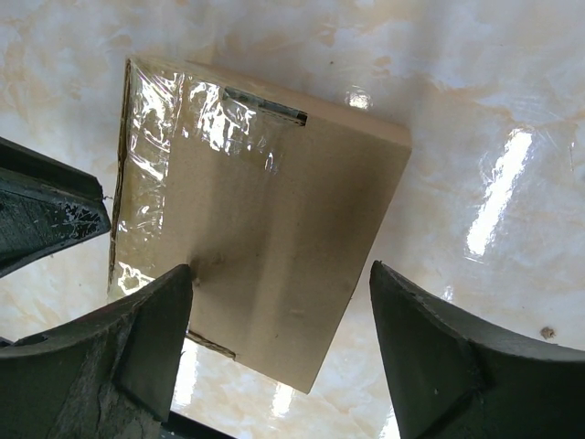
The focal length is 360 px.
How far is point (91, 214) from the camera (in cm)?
13.6
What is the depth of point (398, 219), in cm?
18.0
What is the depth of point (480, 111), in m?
0.155
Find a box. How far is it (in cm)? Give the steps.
Pixel: (259, 183)
Edge pixels: (119, 166), (363, 263)
Span in the image = √((363 − 119)² + (263 − 166)²) = 263 px
True span ≈ 10.2 cm
Depth = focal length × true span ÷ span in the image = 360 × 10.2 ÷ 263 = 14.0 cm
